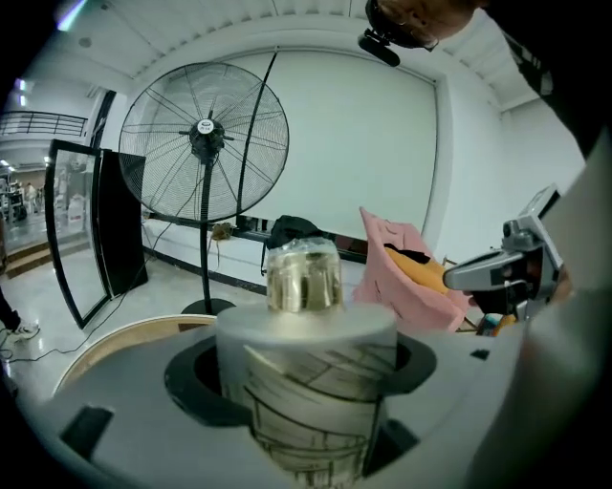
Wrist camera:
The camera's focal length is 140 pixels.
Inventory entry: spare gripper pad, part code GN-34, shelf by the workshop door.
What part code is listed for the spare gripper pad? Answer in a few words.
Part code GN-34

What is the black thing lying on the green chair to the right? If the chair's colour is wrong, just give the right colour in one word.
Pink

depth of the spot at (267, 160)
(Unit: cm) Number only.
60.1

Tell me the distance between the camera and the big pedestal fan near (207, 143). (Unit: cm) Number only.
47.6

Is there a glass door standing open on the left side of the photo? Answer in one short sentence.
Yes, a black-framed glass door stands open on the left.

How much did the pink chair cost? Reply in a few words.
Can't tell from the photo.

